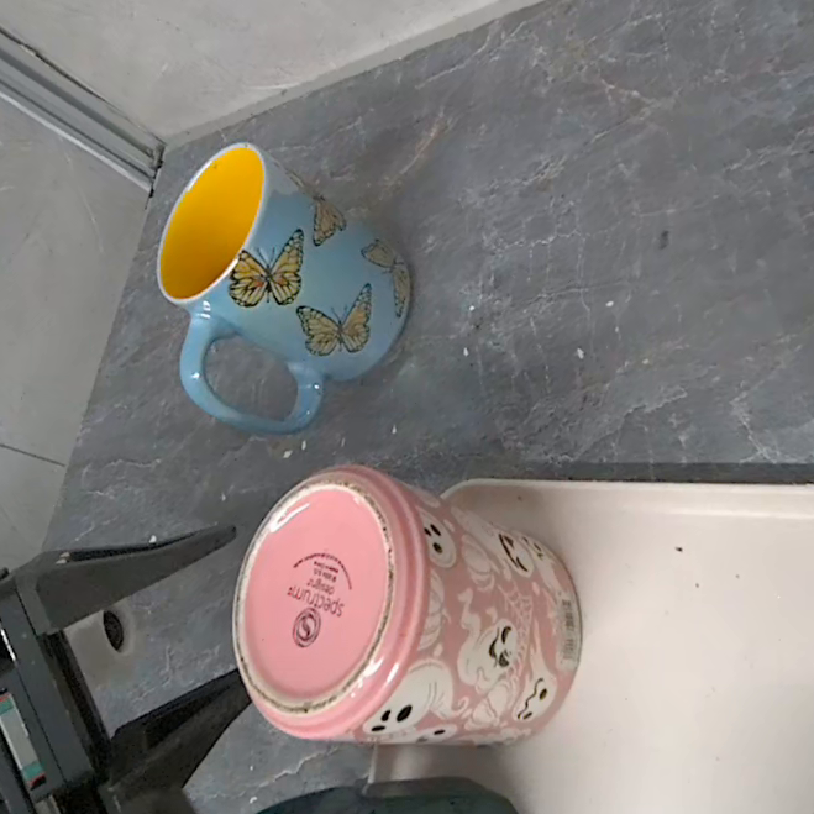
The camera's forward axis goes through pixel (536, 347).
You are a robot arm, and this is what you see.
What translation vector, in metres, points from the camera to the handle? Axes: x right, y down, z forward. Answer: (-0.146, -0.013, 0.421)
